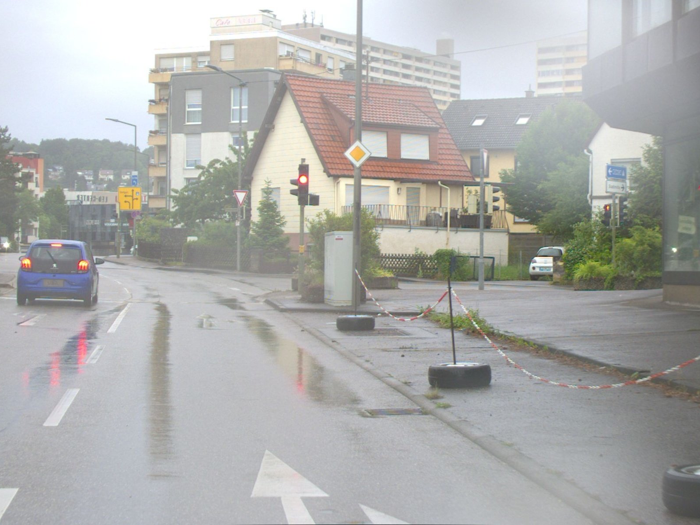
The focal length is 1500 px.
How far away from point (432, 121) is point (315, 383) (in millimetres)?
54907

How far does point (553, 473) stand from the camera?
9.45 metres

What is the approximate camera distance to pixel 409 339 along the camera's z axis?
70.3 feet

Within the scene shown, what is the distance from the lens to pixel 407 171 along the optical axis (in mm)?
68472

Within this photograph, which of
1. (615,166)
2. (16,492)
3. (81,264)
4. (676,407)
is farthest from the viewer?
(615,166)

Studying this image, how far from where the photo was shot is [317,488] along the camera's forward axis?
8.98m

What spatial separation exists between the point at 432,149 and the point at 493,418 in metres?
58.1

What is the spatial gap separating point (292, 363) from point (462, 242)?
49.0 meters

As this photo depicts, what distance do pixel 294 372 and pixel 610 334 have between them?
5.44 m

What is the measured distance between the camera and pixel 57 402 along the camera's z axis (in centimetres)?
1312

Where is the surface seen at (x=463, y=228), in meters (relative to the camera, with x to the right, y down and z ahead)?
(5.03, -1.51, 66.43)

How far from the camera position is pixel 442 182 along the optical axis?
229 ft

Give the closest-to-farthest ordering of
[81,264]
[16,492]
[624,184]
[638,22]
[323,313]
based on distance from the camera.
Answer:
[16,492] < [638,22] < [323,313] < [81,264] < [624,184]

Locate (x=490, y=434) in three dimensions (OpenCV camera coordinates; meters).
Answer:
(1.06, 1.29, 11.34)

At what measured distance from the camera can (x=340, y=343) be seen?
68.7 feet

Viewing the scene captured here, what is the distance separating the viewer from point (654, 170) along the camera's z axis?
5519 cm

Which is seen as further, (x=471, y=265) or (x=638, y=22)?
(x=471, y=265)

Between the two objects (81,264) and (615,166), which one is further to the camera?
(615,166)

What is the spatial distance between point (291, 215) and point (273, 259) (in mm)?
2458

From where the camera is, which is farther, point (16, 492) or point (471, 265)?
point (471, 265)

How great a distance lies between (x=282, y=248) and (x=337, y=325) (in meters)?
41.1

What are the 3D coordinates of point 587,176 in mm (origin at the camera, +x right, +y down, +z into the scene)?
(10288, -3688, 64792)

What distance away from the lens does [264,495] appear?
28.6 ft
